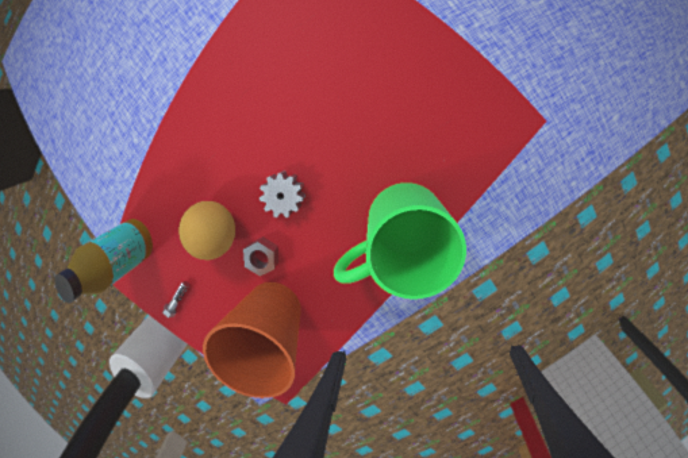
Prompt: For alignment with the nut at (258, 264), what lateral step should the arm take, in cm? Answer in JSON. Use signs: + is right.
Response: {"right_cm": -15.6}

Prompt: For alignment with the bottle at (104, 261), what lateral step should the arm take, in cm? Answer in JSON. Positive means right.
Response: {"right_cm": -29.2}

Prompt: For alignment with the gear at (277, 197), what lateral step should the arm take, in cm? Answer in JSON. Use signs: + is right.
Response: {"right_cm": -12.4}

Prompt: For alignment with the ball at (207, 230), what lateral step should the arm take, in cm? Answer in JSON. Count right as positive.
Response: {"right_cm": -18.0}

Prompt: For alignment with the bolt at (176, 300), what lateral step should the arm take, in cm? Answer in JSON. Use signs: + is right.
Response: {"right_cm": -27.3}

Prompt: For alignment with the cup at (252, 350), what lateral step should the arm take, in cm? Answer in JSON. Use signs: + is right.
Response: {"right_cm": -16.6}

